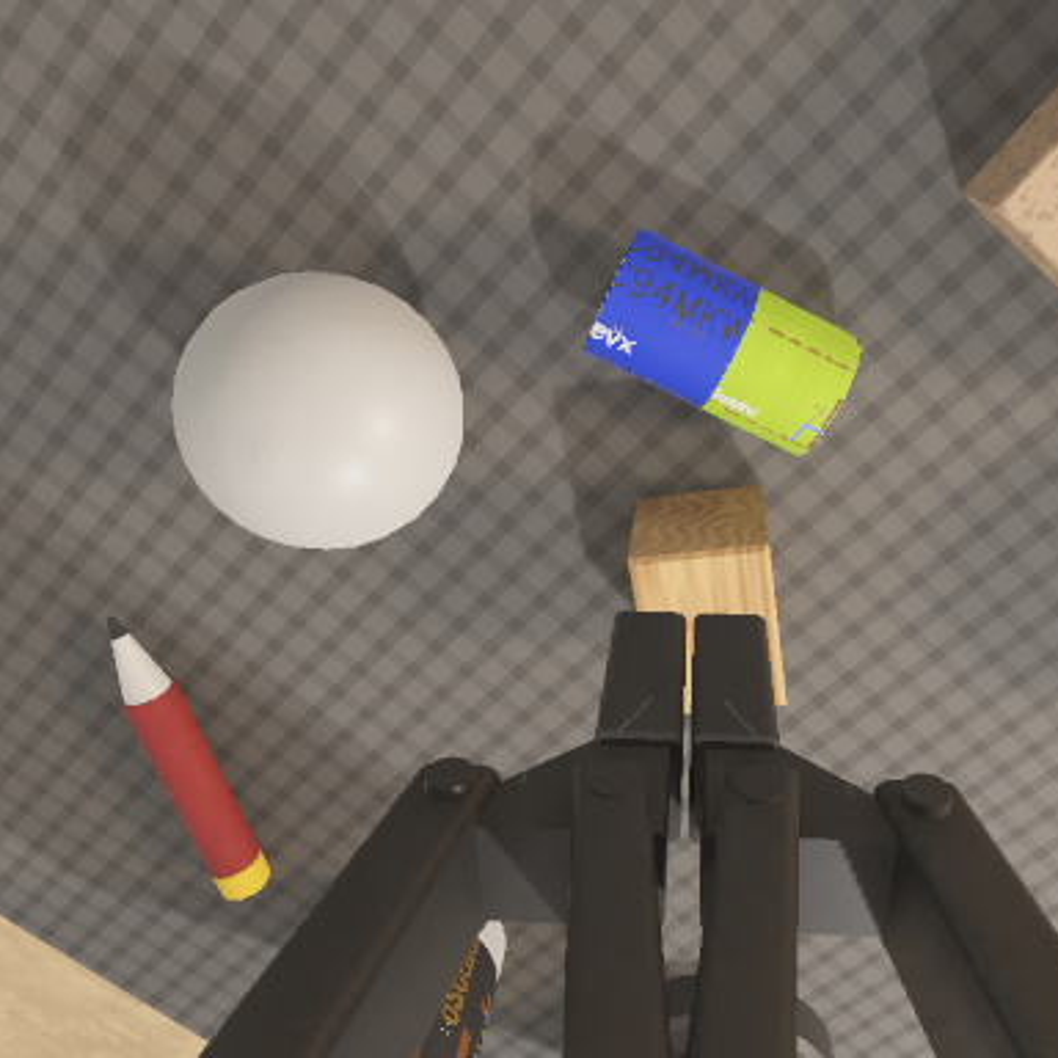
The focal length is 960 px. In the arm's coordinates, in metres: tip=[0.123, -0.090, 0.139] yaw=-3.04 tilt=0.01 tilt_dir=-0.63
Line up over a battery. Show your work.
Battery: pixel (723, 345)
Spot straight below the gripper: (699, 389)
Error right in the picture ≈ 0.005 m
Error up in the picture ≈ 0.012 m
Picture right, in the arm's axes = (cos(yaw), sin(yaw)) = (cos(-3.04), sin(-3.04)) = (-0.995, -0.101)
Picture up, in the arm's axes = (-sin(yaw), cos(yaw)) = (0.101, -0.995)
Move = error right · picture right + error up · picture up = 0.005 · (-0.995, -0.101) + 0.012 · (0.101, -0.995) = (-0.004, -0.012) m
Goal = tip + move = (0.123, -0.090) + (-0.004, -0.012) = (0.119, -0.102) m
Distance to move = √((-0.004)² + (-0.012)²) = 0.013 m
Lined up before the move (within 0.02 m)? 0.013 < 0.02, so yes
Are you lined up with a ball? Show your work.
Ball: pixel (318, 411)
Spot straight below the gripper: (699, 389)
Error right in the picture ≈ -0.081 m
Error up in the picture ≈ 0.003 m
Picture right, in the arm's axes = (cos(yaw), sin(yaw)) = (cos(-3.04), sin(-3.04)) = (-0.995, -0.101)
Picture up, in the arm's axes = (-sin(yaw), cos(yaw)) = (0.101, -0.995)
Move = error right · picture right + error up · picture up = -0.081 · (-0.995, -0.101) + 0.003 · (0.101, -0.995) = (0.081, 0.005) m
Goal = tip + move = (0.123, -0.090) + (0.081, 0.005) = (0.204, -0.085) m
Distance to move = √(0.081² + 0.005²) = 0.081 m
Lined up (within 0.02 m)? 0.081 ≥ 0.02, so no
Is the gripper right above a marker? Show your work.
Marker: pixel (188, 770)
Spot straight below the gripper: (699, 389)
Error right in the picture ≈ -0.161 m
Error up in the picture ≈ -0.135 m
Picture right, in the arm's axes = (cos(yaw), sin(yaw)) = (cos(-3.04), sin(-3.04)) = (-0.995, -0.101)
Picture up, in the arm's axes = (-sin(yaw), cos(yaw)) = (0.101, -0.995)
Move = error right · picture right + error up · picture up = -0.161 · (-0.995, -0.101) + (-0.135) · (0.101, -0.995) = (0.147, 0.151) m
Goal = tip + move = (0.123, -0.090) + (0.147, 0.151) = (0.270, 0.061) m
Distance to move = √(0.147² + 0.151²) = 0.211 m
Lined up (within 0.02 m)? 0.211 ≥ 0.02, so no
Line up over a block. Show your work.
Block: pixel (706, 563)
Spot straight below the gripper: (699, 389)
Error right in the picture ≈ 0.003 m
Error up in the picture ≈ -0.041 m
Picture right, in the arm's axes = (cos(yaw), sin(yaw)) = (cos(-3.04), sin(-3.04)) = (-0.995, -0.101)
Picture up, in the arm's axes = (-sin(yaw), cos(yaw)) = (0.101, -0.995)
Move = error right · picture right + error up · picture up = 0.003 · (-0.995, -0.101) + (-0.041) · (0.101, -0.995) = (-0.007, 0.040) m
Goal = tip + move = (0.123, -0.090) + (-0.007, 0.040) = (0.116, -0.050) m
Distance to move = √((-0.007)² + 0.040²) = 0.041 m
Lined up before the move (within 0.02 m)? 0.041 ≥ 0.02, so no
